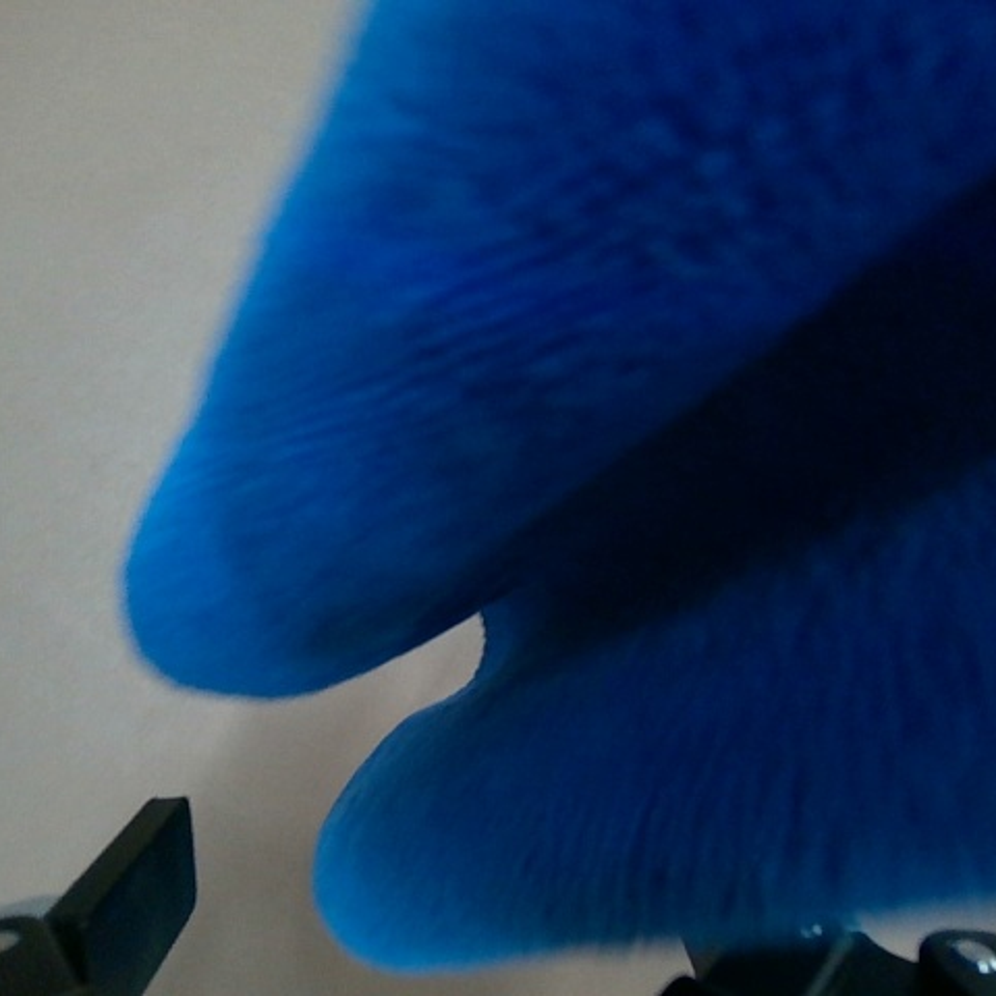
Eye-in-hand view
Please report the left/right offset of the towel at (708, 517) from the gripper. I need it in cm. Round it. Tell me briefly.
Approximately 4cm to the right.
